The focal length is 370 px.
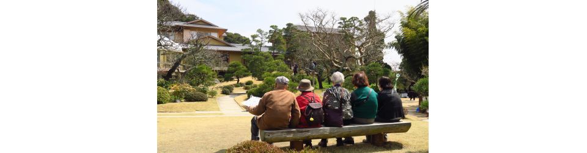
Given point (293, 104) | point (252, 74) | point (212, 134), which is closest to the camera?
point (293, 104)

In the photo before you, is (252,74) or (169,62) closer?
(169,62)

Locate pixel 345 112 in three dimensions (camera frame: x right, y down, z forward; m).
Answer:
(0.53, 0.36, 3.72)

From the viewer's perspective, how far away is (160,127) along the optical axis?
19.2ft

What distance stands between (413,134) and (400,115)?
3.80ft

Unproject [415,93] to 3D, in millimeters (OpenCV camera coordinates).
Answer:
(3882, 535, 11703)

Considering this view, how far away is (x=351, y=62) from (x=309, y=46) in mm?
2262

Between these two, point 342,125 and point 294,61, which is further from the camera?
point 294,61

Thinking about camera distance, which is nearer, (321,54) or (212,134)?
(212,134)

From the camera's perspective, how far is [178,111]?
9008mm

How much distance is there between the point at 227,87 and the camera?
15.7 m

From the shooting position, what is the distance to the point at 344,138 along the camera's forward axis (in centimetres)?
430

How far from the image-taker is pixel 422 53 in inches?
451

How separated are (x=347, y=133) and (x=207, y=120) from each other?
4.04 metres

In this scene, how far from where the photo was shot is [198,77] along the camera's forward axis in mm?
14297

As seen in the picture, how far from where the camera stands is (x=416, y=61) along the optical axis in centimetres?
1205

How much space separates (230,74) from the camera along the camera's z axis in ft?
59.1

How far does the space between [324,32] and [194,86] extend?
5699mm

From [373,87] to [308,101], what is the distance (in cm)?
854

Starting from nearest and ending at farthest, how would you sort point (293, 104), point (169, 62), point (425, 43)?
point (293, 104), point (425, 43), point (169, 62)

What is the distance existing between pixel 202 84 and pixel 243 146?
11.8 metres

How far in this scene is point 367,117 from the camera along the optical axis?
3.82 metres

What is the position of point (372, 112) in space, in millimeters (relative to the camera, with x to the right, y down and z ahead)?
(823, 372, 3822)
